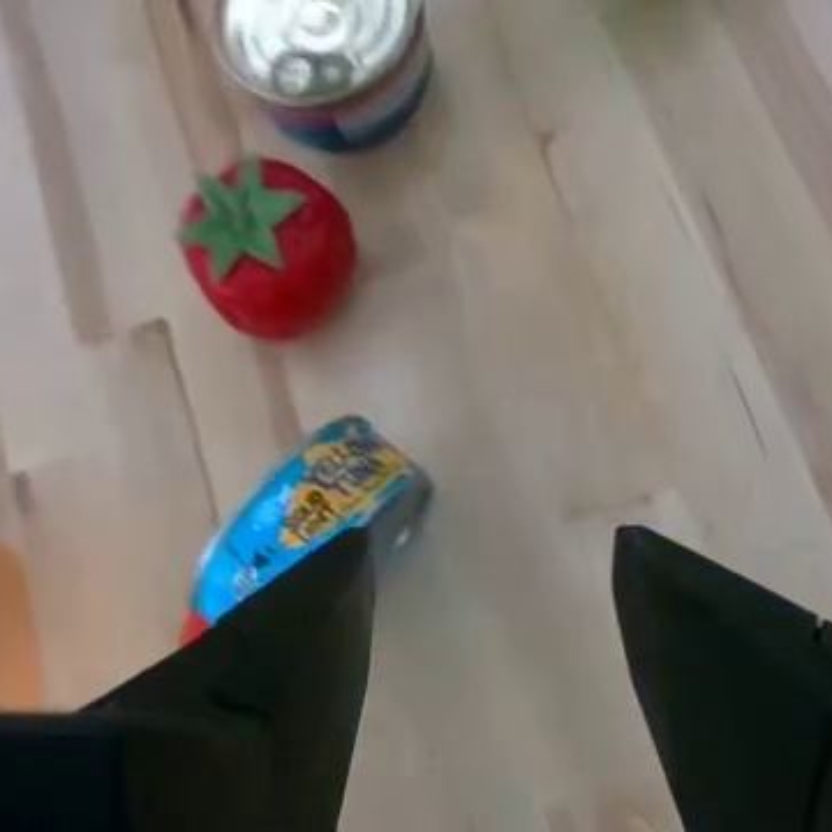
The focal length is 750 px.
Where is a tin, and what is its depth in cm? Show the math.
Location: (327, 58)
Endpoints: (232, 76), (431, 76)
Size in pixels = 431 - 232 = 199 px
Actual size: about 8.2 cm
Depth = focal length * actual size / size in pixels = 750 * 8.2 / 199 = 30.9 cm
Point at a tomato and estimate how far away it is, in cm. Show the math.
Location: (266, 223)
Endpoints: (231, 168), (311, 327)
Size in pixels = sqrt((311 - 231)^2 + (327 - 168)^2) = 178 px
Actual size: about 6.3 cm
Depth = focal length * actual size / size in pixels = 750 * 6.3 / 178 = 26.5 cm
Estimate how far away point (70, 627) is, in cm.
30.7
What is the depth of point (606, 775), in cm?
26.4
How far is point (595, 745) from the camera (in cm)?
26.7
